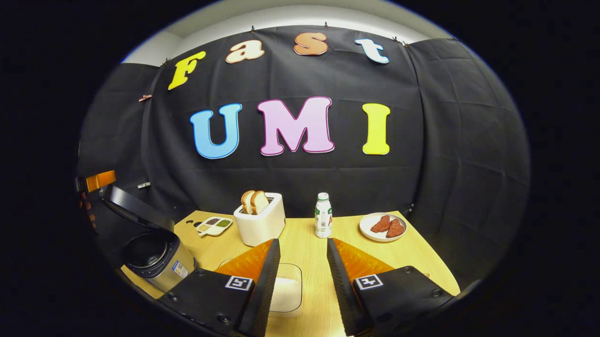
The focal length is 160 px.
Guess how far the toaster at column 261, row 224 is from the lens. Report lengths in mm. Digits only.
463
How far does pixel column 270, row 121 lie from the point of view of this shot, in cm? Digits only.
72.0
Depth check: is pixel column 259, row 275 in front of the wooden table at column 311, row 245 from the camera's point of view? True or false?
true
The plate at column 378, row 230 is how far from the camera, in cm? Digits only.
50.9
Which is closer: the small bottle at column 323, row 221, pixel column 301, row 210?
small bottle at column 323, row 221
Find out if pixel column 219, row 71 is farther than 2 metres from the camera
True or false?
false
